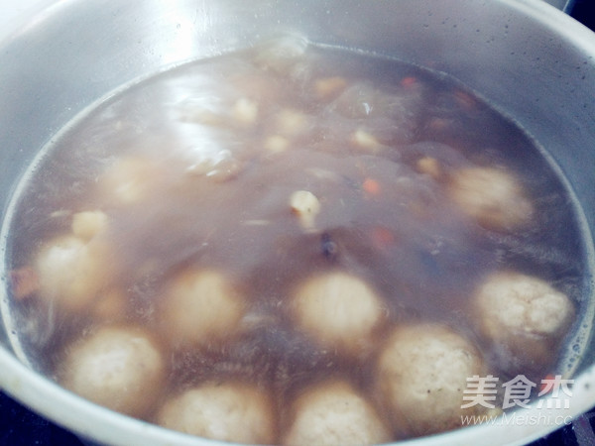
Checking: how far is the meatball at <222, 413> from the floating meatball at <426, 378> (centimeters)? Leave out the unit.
7.3
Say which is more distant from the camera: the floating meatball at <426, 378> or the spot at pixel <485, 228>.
spot at pixel <485, 228>
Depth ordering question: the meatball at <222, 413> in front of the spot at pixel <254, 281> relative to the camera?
yep
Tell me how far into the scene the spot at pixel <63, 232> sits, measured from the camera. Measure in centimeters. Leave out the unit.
35.9
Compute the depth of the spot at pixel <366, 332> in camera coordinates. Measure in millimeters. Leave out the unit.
316
